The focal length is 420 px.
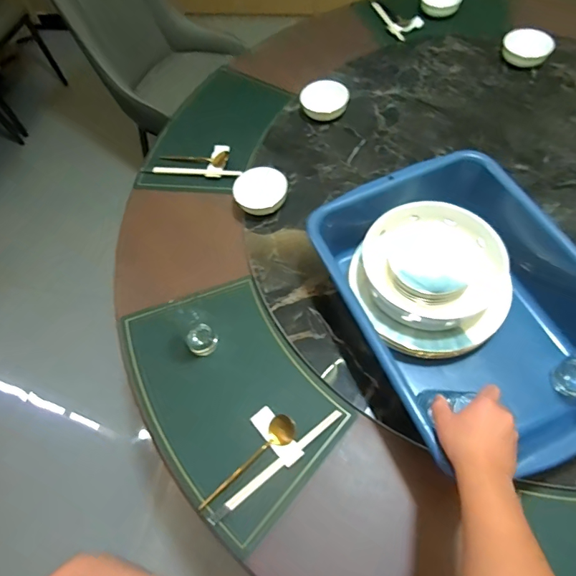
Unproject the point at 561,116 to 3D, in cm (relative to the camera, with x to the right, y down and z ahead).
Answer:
(66.7, -41.9, 103.2)

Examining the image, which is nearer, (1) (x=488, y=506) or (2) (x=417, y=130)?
(1) (x=488, y=506)

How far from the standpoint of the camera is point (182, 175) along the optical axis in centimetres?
106.6

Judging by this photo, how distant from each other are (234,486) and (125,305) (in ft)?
1.448

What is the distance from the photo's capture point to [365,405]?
2.436 feet

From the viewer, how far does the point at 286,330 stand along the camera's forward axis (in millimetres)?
819

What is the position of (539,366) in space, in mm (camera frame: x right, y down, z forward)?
(445, 139, 747)

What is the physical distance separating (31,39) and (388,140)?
216.9 centimetres

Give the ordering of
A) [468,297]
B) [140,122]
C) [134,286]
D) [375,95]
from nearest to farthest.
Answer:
[468,297] < [134,286] < [375,95] < [140,122]

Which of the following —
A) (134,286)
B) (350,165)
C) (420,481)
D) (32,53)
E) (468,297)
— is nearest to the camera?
(420,481)

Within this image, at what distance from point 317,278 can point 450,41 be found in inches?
33.76

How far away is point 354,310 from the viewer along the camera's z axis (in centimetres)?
67.4

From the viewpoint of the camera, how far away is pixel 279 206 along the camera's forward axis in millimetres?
951

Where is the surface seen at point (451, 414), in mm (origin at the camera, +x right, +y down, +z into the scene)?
(215, 166, 556)

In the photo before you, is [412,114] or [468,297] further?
[412,114]

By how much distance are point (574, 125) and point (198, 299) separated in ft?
3.187

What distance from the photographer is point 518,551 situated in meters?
0.382

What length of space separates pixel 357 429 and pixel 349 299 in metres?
0.233

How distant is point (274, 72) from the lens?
4.698ft

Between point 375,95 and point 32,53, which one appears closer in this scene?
point 375,95

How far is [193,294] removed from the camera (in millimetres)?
884

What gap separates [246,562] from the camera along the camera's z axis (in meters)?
0.650

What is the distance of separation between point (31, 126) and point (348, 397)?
241.2 centimetres
